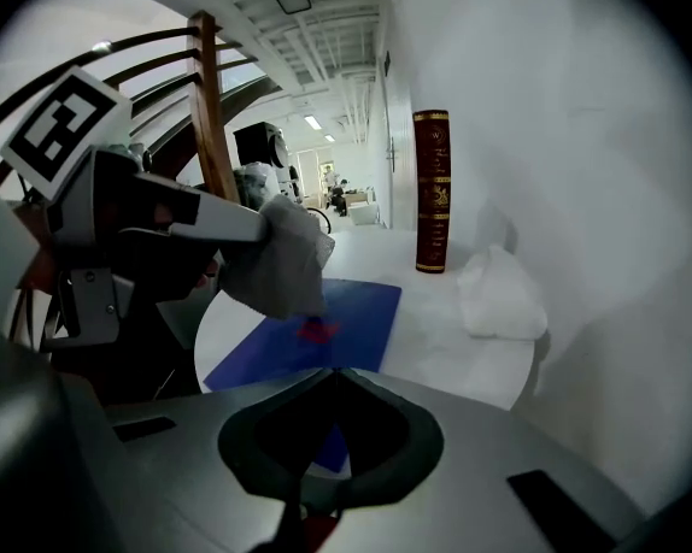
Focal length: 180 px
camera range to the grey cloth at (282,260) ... 14.1 cm
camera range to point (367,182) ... 412.7 cm
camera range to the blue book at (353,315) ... 21.2 cm
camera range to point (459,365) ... 13.9 cm
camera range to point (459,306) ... 20.2 cm
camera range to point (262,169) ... 141.6 cm
